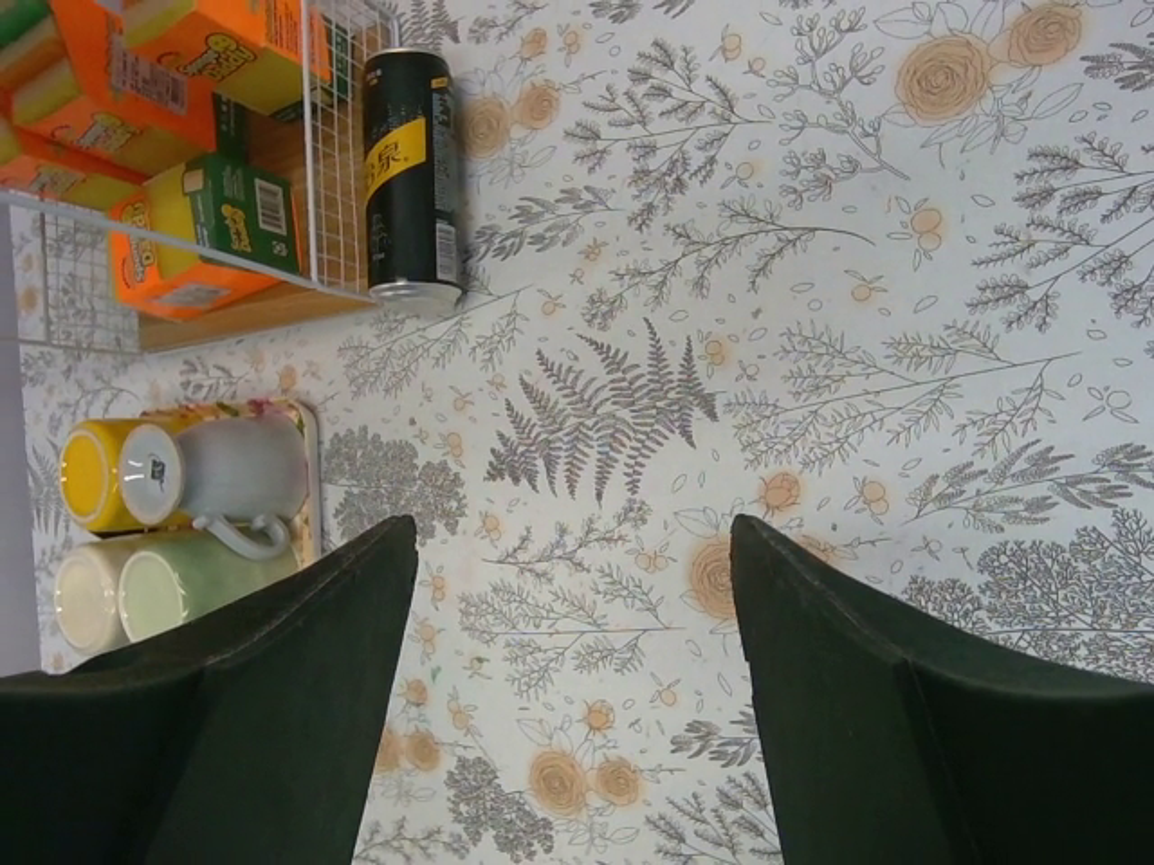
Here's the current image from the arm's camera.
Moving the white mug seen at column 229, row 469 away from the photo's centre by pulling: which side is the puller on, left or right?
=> left
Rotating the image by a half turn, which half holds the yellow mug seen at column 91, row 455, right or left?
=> right
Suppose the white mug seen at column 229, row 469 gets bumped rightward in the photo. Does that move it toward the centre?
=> yes
